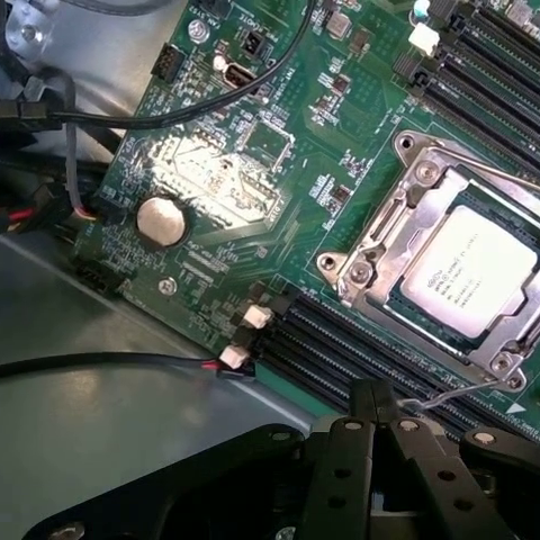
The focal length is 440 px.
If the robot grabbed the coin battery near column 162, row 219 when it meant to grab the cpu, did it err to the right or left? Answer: left
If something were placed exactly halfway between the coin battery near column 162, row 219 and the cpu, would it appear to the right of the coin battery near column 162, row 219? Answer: yes
